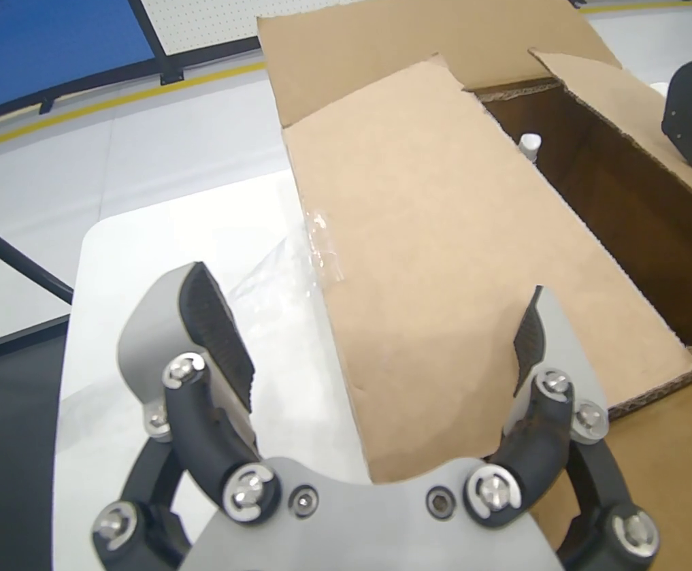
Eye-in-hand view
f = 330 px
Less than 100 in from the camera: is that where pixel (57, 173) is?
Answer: yes
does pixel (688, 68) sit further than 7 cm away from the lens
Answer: yes
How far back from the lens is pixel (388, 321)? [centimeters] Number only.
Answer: 14.7
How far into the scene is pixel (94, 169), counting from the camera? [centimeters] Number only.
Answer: 155.0
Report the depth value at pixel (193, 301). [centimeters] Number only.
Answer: 9.5
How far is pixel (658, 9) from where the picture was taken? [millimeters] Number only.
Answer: 2237
